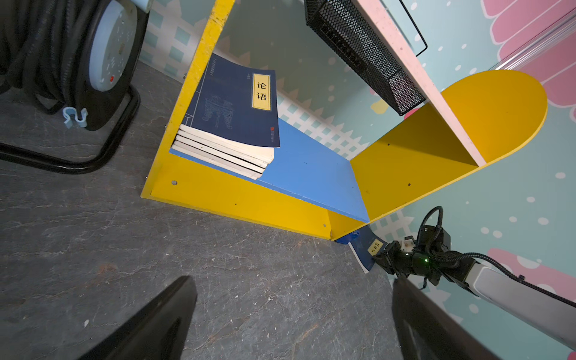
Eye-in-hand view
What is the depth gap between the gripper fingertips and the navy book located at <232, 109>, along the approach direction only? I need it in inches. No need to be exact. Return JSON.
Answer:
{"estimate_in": 10}
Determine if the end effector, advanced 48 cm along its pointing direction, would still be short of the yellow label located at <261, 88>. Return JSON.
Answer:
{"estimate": false}
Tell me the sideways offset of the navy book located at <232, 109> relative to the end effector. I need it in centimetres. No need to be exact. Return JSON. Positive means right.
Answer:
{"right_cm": -9}
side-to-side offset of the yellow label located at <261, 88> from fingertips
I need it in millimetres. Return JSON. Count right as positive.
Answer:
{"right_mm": -52}
